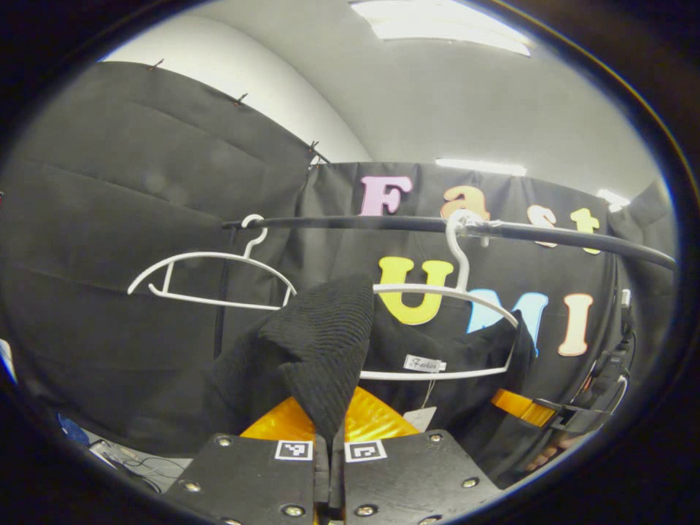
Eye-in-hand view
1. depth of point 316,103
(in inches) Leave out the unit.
73.6
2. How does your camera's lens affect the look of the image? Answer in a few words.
Strong fisheye distortion with dark edges
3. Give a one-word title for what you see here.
Hangers
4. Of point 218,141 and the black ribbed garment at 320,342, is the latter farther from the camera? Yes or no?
No.
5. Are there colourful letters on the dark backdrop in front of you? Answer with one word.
Yes
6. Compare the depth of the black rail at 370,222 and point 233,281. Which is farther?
point 233,281
